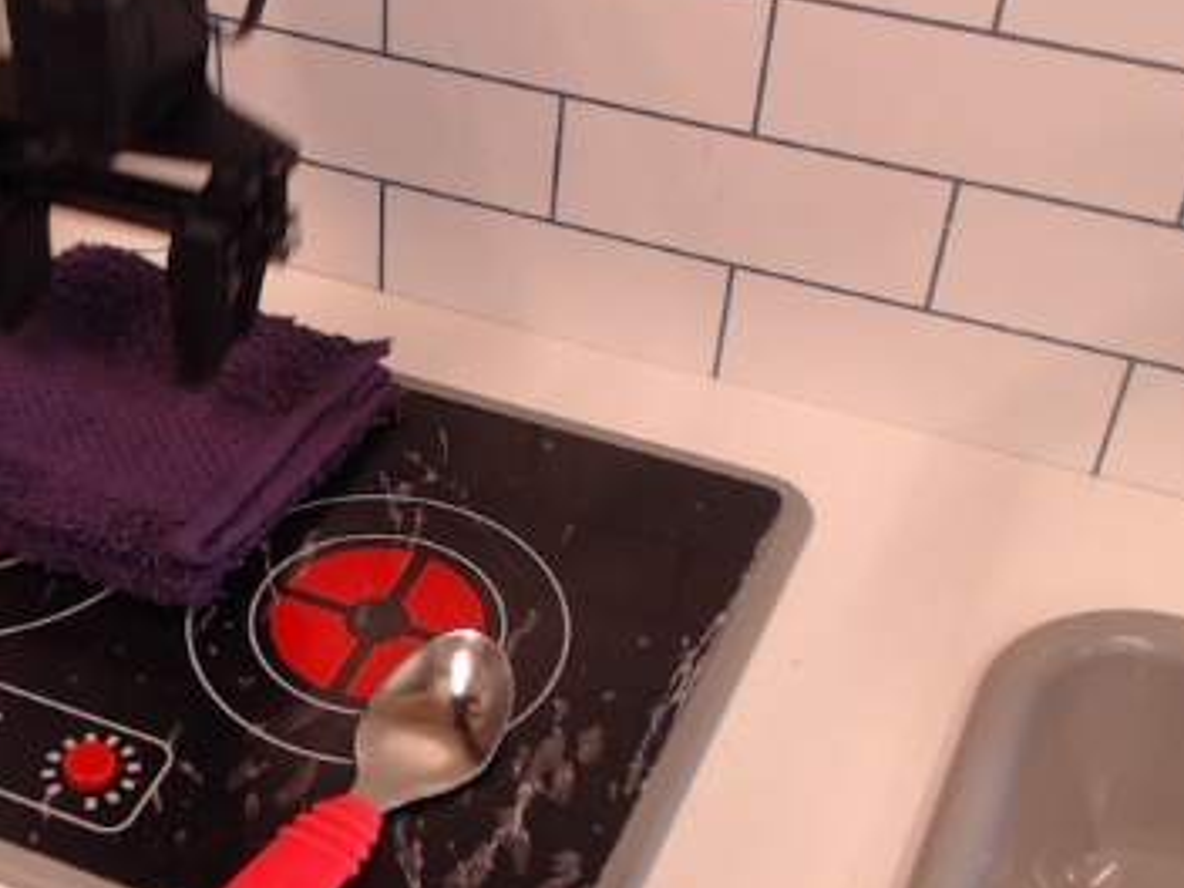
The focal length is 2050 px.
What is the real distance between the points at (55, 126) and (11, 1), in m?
0.031
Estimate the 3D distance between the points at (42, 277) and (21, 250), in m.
0.015
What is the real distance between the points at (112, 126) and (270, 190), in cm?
3.9
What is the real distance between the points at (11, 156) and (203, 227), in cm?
6.0
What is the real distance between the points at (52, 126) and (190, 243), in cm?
4.2
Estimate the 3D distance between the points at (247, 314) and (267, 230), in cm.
4.3
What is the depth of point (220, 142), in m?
0.474
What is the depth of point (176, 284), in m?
0.492
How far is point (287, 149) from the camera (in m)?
0.471
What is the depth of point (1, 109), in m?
0.485
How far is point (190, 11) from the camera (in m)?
0.485
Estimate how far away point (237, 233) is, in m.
0.484
